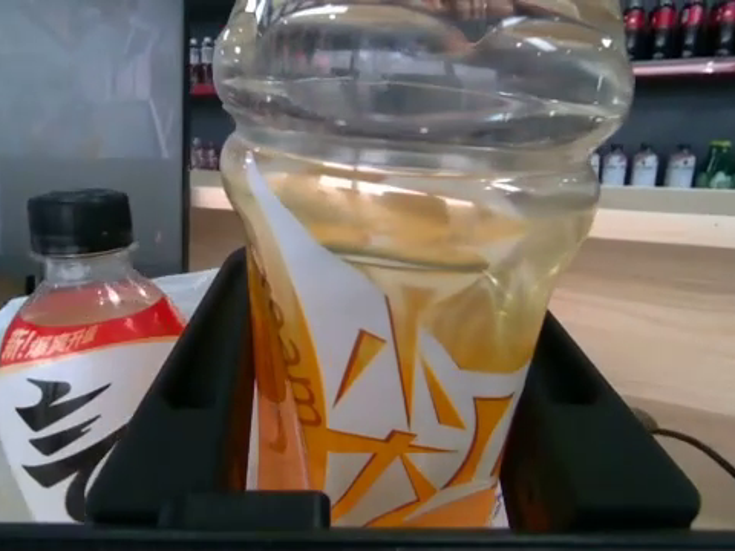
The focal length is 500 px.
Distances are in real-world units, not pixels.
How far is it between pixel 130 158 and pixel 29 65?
11.7cm

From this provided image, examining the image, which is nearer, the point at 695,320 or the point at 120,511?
the point at 120,511

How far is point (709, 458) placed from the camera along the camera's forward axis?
0.382 m

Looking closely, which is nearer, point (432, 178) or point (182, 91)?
point (432, 178)

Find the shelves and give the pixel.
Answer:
(712,92)

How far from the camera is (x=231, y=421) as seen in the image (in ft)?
0.261

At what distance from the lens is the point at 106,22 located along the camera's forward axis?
39.8 cm

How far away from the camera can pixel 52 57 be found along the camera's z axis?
40.2 centimetres

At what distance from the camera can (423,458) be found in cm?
8.8

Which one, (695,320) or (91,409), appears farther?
(695,320)

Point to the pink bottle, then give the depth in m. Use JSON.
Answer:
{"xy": [83, 381], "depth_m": 0.141}

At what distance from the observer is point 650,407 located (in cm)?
44.4

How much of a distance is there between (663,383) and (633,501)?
43.0cm

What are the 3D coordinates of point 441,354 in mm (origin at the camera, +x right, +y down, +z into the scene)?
(12, 13, 82)

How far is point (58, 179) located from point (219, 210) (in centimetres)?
13.8

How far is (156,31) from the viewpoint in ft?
1.310

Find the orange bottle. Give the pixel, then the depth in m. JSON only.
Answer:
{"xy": [421, 337], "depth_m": 0.081}

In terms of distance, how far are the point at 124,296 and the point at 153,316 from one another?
1.1 cm

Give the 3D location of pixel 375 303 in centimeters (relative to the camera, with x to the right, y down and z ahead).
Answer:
(0.1, 0.4, 7.9)

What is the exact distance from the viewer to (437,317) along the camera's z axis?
8.0 cm
